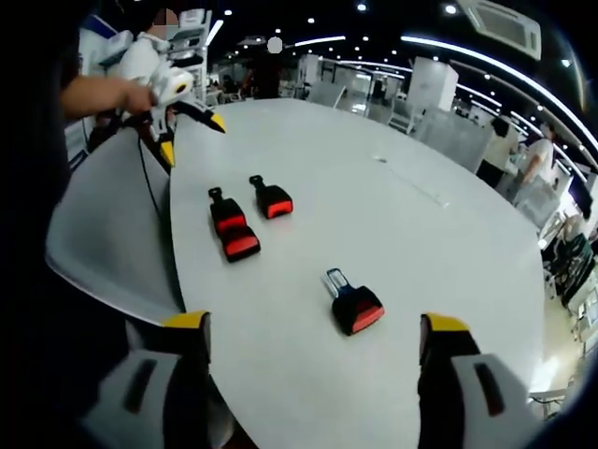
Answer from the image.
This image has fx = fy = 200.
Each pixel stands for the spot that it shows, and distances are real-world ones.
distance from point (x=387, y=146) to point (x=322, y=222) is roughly 23.9 in
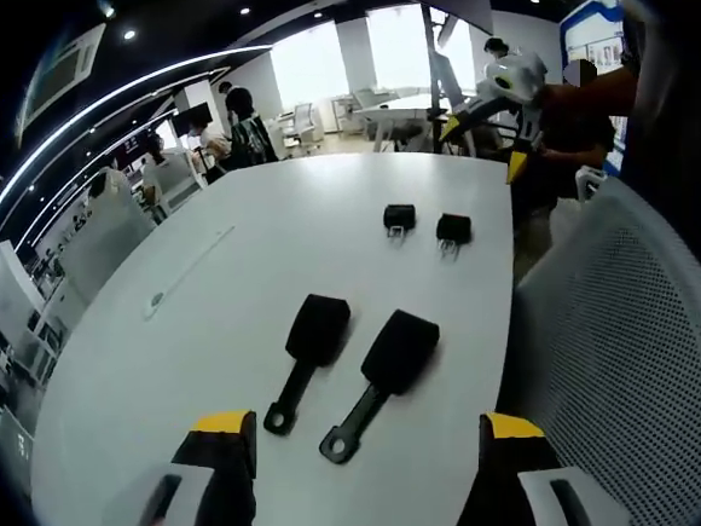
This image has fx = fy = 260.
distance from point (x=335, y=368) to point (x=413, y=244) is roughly 8.2 in
